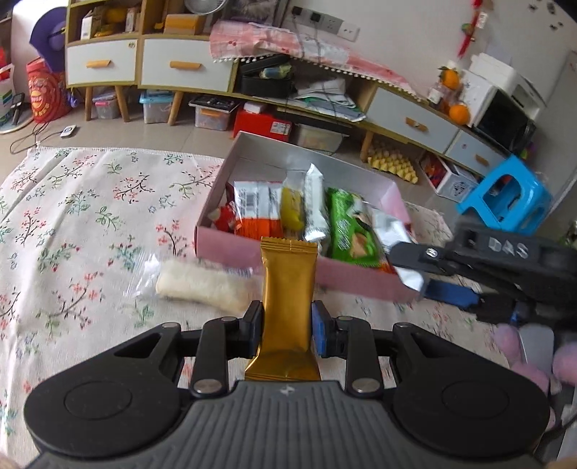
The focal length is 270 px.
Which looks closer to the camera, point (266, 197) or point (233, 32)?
point (266, 197)

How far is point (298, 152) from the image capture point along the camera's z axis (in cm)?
37.1

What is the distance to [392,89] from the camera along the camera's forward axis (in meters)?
0.873

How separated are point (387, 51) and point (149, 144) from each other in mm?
1136

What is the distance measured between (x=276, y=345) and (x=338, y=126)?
106.3cm

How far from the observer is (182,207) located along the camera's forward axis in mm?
290

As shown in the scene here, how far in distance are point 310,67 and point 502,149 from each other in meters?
1.074

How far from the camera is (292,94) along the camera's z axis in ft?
3.032

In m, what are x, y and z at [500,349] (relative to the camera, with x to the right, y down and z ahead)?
(0.316, 0.154, 0.279)

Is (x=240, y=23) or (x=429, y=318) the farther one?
(x=240, y=23)

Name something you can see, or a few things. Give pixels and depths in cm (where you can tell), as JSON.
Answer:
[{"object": "gold snack packet", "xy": [288, 289], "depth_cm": 15.0}, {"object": "floral tablecloth", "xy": [79, 224], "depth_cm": 23.4}, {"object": "clear-wrapped white rice snack", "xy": [202, 289]}, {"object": "blue stool", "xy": [504, 195], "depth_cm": 116.6}, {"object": "silver packet", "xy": [392, 235]}, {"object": "green packet", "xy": [347, 229], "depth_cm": 28.5}]

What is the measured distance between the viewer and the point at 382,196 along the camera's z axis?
41.4 cm

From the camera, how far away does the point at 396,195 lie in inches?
14.88

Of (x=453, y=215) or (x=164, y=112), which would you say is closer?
(x=164, y=112)

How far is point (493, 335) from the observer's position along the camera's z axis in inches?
11.57

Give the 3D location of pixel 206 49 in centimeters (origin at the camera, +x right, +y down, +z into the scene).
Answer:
(-28.2, -69.4, 73.5)

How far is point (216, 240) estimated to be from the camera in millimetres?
235

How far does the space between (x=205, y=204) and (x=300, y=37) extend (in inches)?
36.62
